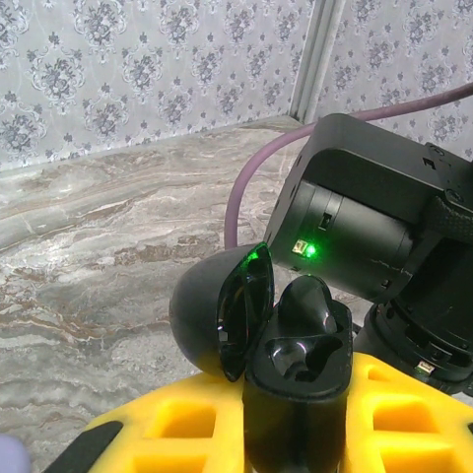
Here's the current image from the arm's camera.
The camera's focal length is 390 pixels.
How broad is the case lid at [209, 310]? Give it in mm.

21 mm.

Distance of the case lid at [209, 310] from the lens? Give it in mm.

69 mm.

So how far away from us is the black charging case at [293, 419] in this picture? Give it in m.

0.065 m.

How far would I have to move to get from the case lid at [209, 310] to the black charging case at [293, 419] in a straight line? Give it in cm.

2.3 cm.

